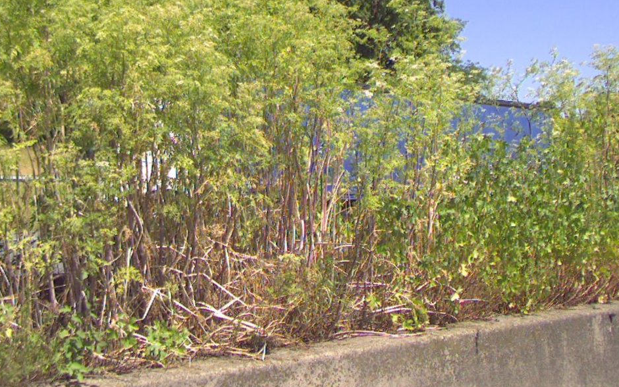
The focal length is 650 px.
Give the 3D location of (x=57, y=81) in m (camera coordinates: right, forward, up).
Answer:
(-0.95, 2.32, 0.41)

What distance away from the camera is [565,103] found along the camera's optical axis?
4.78m

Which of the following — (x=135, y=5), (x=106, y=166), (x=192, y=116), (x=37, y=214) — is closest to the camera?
(x=37, y=214)

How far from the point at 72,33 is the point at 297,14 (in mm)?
1157

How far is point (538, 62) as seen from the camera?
5.90 m

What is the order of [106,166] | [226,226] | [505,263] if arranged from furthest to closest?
[505,263] → [226,226] → [106,166]

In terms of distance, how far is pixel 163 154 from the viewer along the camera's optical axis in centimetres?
244

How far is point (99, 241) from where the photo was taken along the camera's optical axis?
2.91 meters

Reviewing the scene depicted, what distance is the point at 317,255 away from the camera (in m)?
3.77

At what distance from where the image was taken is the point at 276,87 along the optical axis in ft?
10.2

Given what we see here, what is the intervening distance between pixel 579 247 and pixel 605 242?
0.42 meters

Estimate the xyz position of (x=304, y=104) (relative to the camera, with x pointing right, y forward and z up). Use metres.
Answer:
(-0.03, 2.91, 0.38)

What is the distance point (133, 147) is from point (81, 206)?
0.38 meters

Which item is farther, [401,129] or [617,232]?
[617,232]

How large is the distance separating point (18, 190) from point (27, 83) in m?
0.41

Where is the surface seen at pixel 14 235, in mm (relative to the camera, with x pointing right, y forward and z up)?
(-1152, 2395, -162)

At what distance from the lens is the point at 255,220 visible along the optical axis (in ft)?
11.1

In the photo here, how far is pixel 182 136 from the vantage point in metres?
2.40

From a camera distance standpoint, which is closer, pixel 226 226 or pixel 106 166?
pixel 106 166

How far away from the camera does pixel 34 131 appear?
2.41 metres

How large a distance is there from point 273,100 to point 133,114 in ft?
2.95

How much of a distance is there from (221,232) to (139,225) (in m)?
0.48

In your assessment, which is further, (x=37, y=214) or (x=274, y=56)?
(x=274, y=56)
